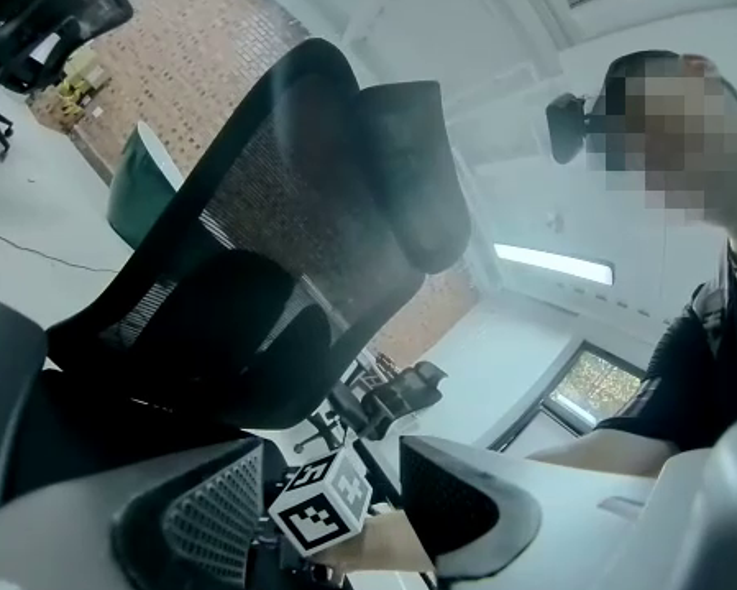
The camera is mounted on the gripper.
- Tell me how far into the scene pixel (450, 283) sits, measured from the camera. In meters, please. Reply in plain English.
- In camera coordinates, pixel (450, 283) has a depth of 3.14 meters.
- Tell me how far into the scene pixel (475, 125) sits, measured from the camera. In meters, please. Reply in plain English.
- In camera coordinates, pixel (475, 125) has a depth of 1.88 meters.
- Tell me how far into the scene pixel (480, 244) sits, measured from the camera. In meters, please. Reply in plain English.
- In camera coordinates, pixel (480, 244) has a depth of 2.98 meters.
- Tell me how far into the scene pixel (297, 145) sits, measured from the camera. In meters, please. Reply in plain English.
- In camera coordinates, pixel (297, 145) has a depth of 0.28 meters.
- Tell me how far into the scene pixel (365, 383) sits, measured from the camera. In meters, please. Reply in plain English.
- In camera coordinates, pixel (365, 383) has a depth of 2.77 meters.
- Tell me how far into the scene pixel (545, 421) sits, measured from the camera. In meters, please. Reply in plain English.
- In camera coordinates, pixel (545, 421) has a depth of 2.07 meters.
